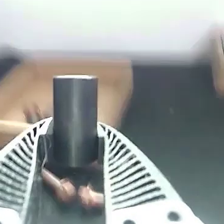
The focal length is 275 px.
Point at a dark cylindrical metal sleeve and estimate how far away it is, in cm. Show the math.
Location: (74, 102)
Endpoints: (75, 74), (75, 167)
Size in the image = 167 - 74 = 93 px
Actual size ≈ 3.7 cm
Distance = focal length × actual size / size in the image = 275 × 3.7 / 93 = 10.9 cm
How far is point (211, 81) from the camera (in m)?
0.397
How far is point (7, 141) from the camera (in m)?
0.297
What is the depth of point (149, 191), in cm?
9.0
